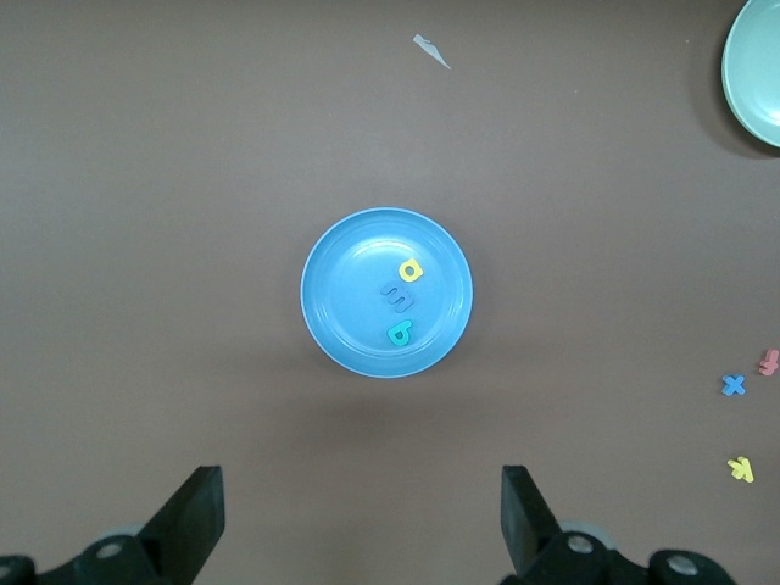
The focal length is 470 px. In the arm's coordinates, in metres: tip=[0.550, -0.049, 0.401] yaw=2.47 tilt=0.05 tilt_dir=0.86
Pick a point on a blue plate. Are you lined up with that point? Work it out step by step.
Blue plate: pixel (385, 283)
Going straight down, the gripper lands at: (385, 303)
Error right in the picture ≈ 0.001 m
Error up in the picture ≈ 0.023 m
Picture right, in the arm's axes = (cos(yaw), sin(yaw)) = (cos(2.47), sin(2.47)) = (-0.783, 0.622)
Picture up, in the arm's axes = (-sin(yaw), cos(yaw)) = (-0.622, -0.783)
Move = error right · picture right + error up · picture up = 0.001 · (-0.783, 0.622) + 0.023 · (-0.622, -0.783) = (-0.015, -0.017) m
Goal = tip + move = (0.550, -0.049) + (-0.015, -0.017) = (0.535, -0.066) m
Distance to move = √((-0.015)² + (-0.017)²) = 0.023 m
Lined up (within 0.02 m)? 0.023 ≥ 0.02, so no
